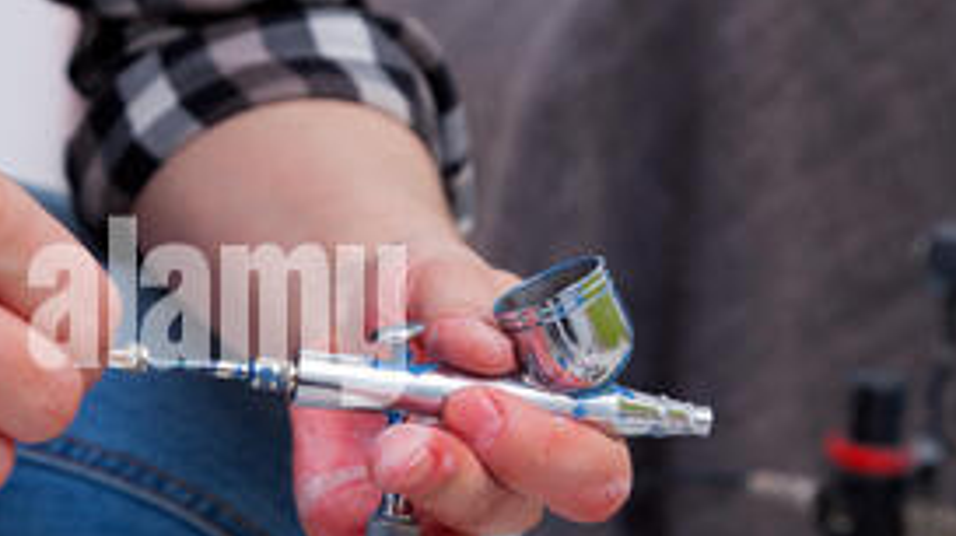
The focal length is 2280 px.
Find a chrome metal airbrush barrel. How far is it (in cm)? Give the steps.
Pixel: (428, 390)
Opposite edges: (113, 355), (709, 418)
Size in the image = sqrt((709 - 113)**2 + (418 - 355)**2) = 599 px
Physical size ~ 16.0 cm
Depth = focal length * physical size / size in the image = 2280 * 16.0 / 599 = 60.9 cm
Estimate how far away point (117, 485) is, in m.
0.813
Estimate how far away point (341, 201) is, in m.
0.742
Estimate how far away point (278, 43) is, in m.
0.808
